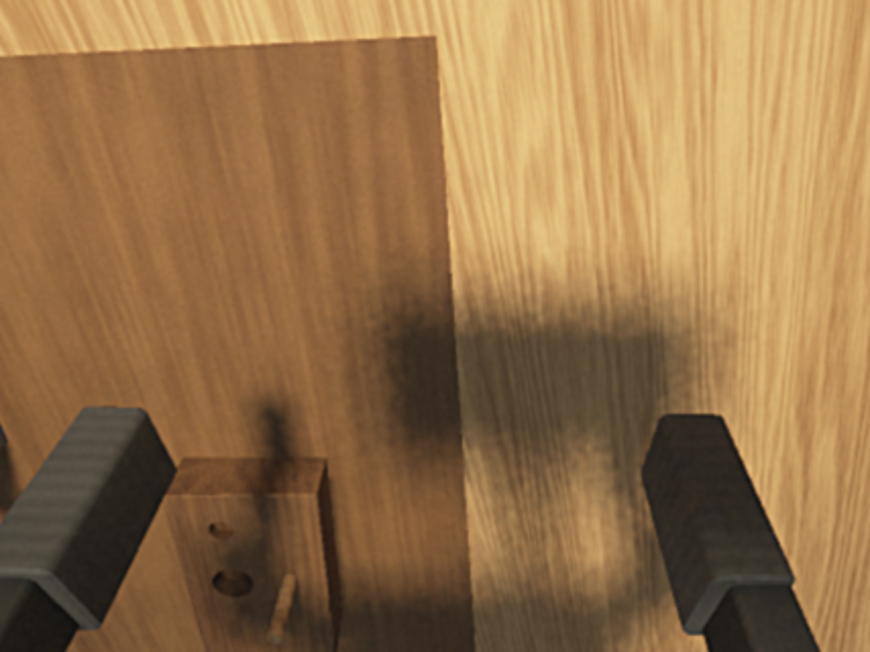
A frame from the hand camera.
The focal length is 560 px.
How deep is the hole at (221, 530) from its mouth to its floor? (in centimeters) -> 0.3
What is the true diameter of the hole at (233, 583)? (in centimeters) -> 1.3
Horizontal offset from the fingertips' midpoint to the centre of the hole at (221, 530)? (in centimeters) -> 8.9
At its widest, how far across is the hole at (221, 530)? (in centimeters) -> 0.7
